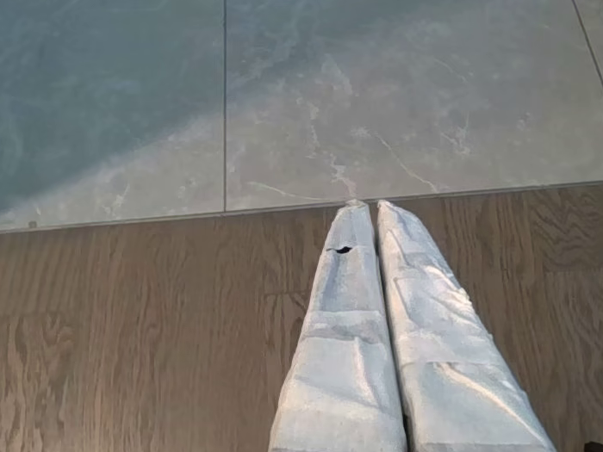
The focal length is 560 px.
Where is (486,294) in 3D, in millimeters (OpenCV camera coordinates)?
(253, 94, 753)

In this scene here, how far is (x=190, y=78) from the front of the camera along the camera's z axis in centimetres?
95.7

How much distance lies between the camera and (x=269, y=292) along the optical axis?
77.6 centimetres

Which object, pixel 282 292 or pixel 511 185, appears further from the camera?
pixel 511 185

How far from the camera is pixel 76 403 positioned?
0.72 metres

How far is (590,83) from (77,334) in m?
0.88

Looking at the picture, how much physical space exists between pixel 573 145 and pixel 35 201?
0.83m

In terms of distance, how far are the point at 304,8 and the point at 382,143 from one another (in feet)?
1.05

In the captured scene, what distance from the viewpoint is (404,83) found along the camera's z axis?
3.036ft

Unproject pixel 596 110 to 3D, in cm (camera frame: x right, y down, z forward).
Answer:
(47.1, -18.4, 87.8)

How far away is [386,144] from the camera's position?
0.87m

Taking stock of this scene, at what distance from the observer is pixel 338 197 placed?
0.83 m

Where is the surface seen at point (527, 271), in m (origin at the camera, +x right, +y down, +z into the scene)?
(0.315, 0.064, 0.765)

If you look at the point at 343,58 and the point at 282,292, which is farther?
the point at 343,58

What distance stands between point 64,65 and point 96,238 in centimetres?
35.1

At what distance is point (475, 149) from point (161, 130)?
1.632 ft

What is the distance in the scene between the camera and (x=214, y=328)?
2.481ft

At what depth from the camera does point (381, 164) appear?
858 mm

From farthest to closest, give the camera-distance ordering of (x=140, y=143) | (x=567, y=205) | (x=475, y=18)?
(x=475, y=18) → (x=140, y=143) → (x=567, y=205)

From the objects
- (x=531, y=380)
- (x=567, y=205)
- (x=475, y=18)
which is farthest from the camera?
(x=475, y=18)

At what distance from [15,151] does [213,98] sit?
32.5 cm

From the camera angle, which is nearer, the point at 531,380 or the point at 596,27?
the point at 531,380

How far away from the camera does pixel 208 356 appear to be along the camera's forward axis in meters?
0.74
